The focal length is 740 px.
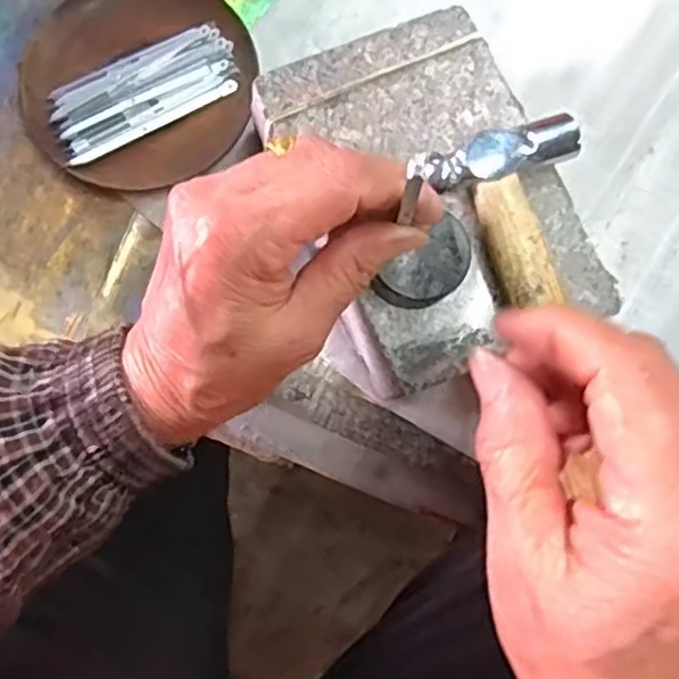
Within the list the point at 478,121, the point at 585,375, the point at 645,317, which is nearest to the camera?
the point at 585,375

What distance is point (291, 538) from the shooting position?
882mm

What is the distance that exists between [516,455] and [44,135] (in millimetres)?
272

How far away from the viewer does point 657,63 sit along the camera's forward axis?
37.3cm

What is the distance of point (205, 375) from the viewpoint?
238 mm

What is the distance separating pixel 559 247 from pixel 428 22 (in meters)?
0.112

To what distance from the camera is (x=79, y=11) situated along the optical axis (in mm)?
352

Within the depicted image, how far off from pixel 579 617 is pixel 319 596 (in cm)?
71.0

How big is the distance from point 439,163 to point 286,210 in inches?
4.04

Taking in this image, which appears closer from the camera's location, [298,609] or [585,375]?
[585,375]

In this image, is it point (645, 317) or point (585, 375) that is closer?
point (585, 375)

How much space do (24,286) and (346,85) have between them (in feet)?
0.603

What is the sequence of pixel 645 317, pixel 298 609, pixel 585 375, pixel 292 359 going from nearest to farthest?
pixel 585 375
pixel 292 359
pixel 645 317
pixel 298 609

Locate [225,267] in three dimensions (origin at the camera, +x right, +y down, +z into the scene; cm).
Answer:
(-3.5, -2.2, 21.9)

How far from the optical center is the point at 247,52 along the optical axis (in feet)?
1.181

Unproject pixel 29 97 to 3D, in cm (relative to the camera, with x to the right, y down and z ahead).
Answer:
(-15.7, -12.2, 34.7)

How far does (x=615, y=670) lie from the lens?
7.99 inches

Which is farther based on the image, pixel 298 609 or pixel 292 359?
pixel 298 609

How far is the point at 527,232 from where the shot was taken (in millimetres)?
295

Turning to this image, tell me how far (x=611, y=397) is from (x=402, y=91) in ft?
0.565

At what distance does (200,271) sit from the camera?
0.221m

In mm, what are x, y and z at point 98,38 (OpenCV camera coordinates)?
(-125, -156, 357)

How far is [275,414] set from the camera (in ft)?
1.167
